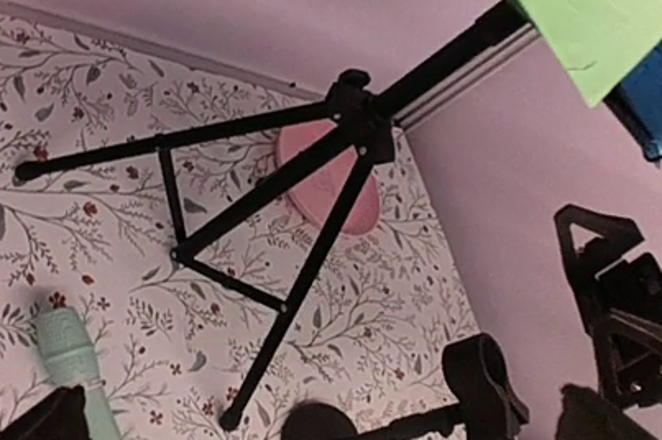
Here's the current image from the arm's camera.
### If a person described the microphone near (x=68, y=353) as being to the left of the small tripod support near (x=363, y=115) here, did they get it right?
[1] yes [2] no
[1] yes

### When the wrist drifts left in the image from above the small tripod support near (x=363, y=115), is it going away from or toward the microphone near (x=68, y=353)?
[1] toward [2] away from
[1] toward

